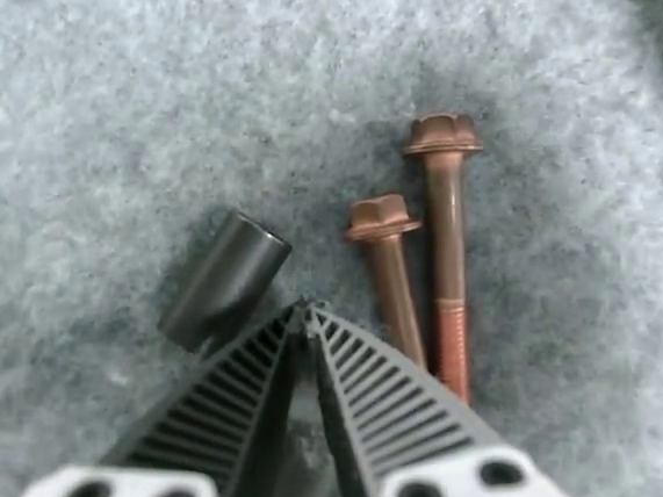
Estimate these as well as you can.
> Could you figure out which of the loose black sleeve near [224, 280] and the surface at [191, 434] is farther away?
The loose black sleeve near [224, 280].
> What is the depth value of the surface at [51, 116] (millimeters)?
~133 mm.
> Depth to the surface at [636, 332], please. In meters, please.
~0.137 m.
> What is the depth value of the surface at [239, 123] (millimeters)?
~135 mm.
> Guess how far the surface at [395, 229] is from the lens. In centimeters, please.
~12.4 cm.
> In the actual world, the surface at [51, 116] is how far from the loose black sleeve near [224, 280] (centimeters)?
~6.3 cm.
